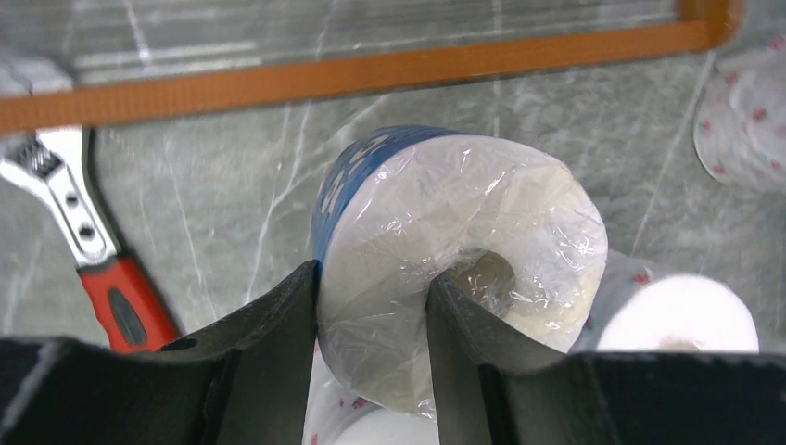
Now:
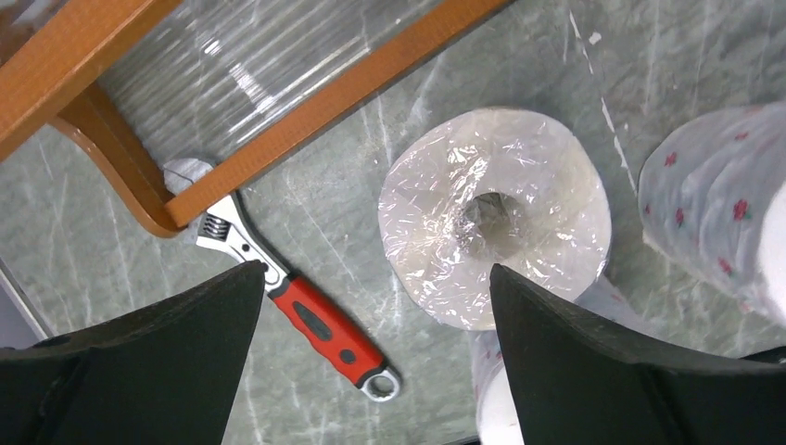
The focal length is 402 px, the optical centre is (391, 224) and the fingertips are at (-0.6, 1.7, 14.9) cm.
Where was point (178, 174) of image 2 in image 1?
[11, 73]
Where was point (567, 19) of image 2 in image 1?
[492, 120]
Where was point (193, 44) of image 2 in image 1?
out of view
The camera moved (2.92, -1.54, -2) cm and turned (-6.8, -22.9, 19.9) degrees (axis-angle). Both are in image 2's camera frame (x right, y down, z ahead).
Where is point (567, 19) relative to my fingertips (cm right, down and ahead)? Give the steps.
Match in image 1: (492, 120)
Lens distortion: small
With the camera's turn undone = (492, 120) rotated by (6.8, 22.9, -19.9) degrees = (634, -26)
Parallax in x = 634 - 567 = 67 px
Pixels from centre = 634 - 391 = 243 px
Depth = (focal length × move right - pixels from centre × move ahead) / parallax = (402 × 2.92 - 243 × (-2)) / 67 = (1173.84 - (-486)) / 67 = 1659.84 / 67 = 24.8 cm
Right of the camera ≈ 11.0 cm
Down from the camera ≈ -12.8 cm
Offset = (right, down, depth) - fingertips = (11.0, -12.8, 24.8) - (-0.6, 1.7, 14.9) = (11.6, -14.5, 9.9) cm
Between the fingers? no
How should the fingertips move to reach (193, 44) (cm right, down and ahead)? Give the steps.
Match in image 1: out of view, so can't triangulate
Depth by eye ≈ 28.8 cm
Right of the camera ≈ -14.4 cm
Down from the camera ≈ -13.1 cm
Offset = (right, down, depth) - fingertips = (-14.4, -13.1, 28.8) - (-0.6, 1.7, 14.9) = (-13.8, -14.8, 13.9) cm
Between the fingers? no
